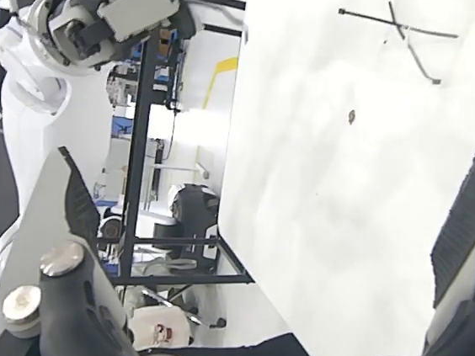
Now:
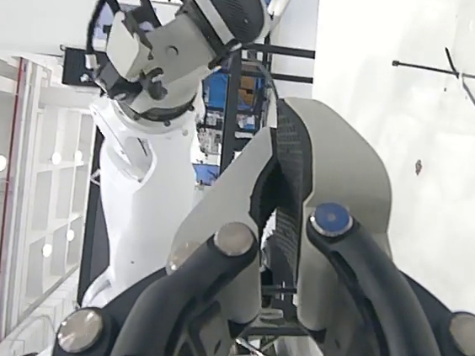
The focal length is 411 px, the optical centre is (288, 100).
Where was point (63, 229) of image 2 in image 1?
out of view
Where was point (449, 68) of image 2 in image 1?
[391, 20]
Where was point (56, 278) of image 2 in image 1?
out of view
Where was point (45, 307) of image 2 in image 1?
out of view
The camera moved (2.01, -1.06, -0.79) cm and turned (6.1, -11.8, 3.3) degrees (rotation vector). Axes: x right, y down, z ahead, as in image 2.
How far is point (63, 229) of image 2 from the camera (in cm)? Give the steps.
Match in image 1: out of view, so can't triangulate
Depth: about 514.7 cm
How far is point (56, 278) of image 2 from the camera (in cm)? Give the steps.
Match in image 1: out of view, so can't triangulate
Depth: about 505.0 cm
